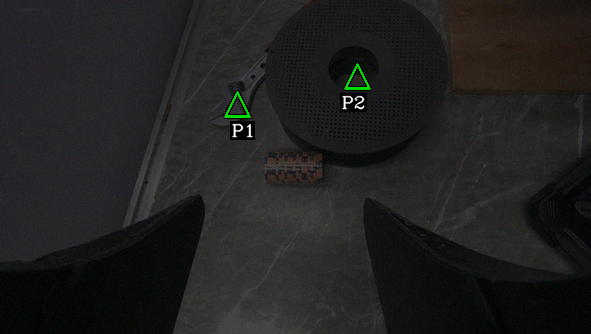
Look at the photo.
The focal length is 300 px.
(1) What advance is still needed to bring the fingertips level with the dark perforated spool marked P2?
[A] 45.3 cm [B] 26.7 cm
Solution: [B]
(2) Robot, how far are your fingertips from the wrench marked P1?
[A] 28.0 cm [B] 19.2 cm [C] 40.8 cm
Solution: [A]
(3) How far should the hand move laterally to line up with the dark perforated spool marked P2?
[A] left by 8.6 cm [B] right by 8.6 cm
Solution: [B]
